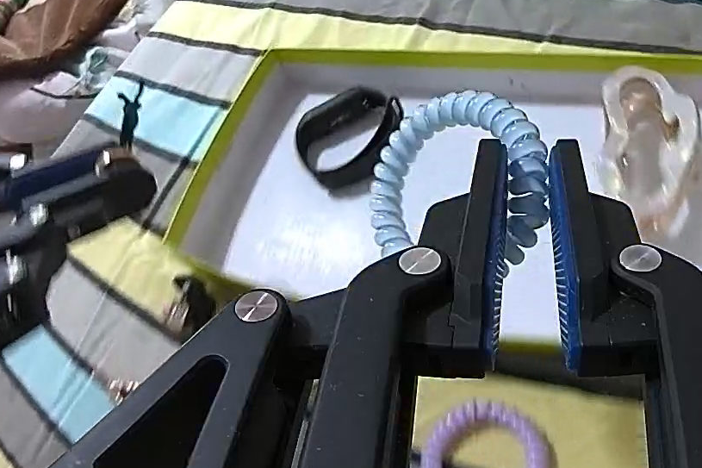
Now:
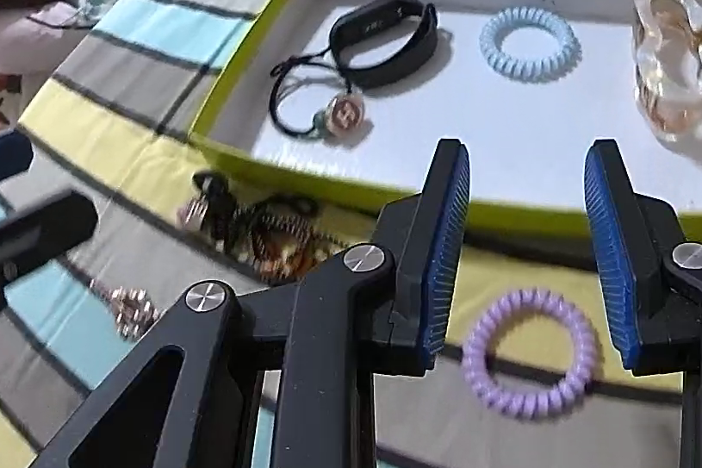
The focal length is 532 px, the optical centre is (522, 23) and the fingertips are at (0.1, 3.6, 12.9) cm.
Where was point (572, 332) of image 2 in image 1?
[525, 443]
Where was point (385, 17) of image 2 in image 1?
[352, 109]
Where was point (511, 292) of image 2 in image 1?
[466, 403]
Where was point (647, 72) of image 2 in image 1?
[607, 181]
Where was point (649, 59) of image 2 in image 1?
[609, 165]
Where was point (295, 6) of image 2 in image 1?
[267, 96]
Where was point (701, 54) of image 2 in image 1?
[672, 151]
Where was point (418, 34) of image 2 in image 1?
[381, 129]
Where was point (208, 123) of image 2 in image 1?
[186, 222]
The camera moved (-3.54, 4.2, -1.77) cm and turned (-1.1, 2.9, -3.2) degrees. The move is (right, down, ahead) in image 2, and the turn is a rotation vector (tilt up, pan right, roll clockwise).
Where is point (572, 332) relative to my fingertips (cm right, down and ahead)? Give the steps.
In image 1: (525, 443)
Lens distortion: too large to triangulate
Estimated depth ≈ 18.2 cm
Right of the camera ≈ 1.9 cm
Down from the camera ≈ 12.0 cm
From the fingertips = (right, down, depth) - fingertips = (1.9, 12.0, 18.2) - (0.1, 3.6, 12.9) = (1.8, 8.4, 5.3) cm
Between the fingers? no
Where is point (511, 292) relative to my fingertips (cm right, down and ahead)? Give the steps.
In image 1: (466, 403)
Lens distortion: too large to triangulate
Estimated depth ≈ 19.5 cm
Right of the camera ≈ -0.5 cm
Down from the camera ≈ 10.8 cm
From the fingertips = (right, down, depth) - fingertips = (-0.5, 10.8, 19.5) - (0.1, 3.6, 12.9) = (-0.6, 7.2, 6.6) cm
Between the fingers? no
